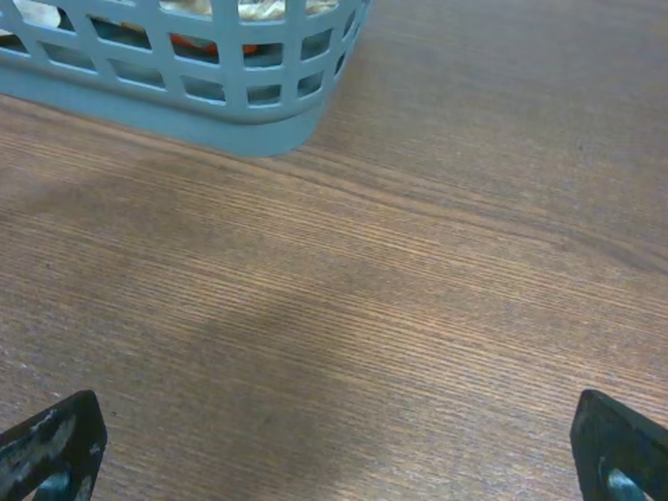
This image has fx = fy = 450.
Question: Of the two, the point at (85, 377) and the point at (434, 160), which one is farther back?
Answer: point at (434, 160)

Question: distance camera the point at (237, 192)
Give it in cm. A rough figure will do. Leave out the unit.
Answer: 25

Question: Does the point at (340, 388) appear deeper in the image than the point at (13, 434)?
Answer: Yes.

Question: How distant is the point at (85, 377) from the point at (592, 73), in cm? A rough figure will do. Leave out the unit.
Answer: 40

Question: The point at (592, 73) is how far from the camera, in cm? A rough figure will do. Leave out the unit.
Answer: 35

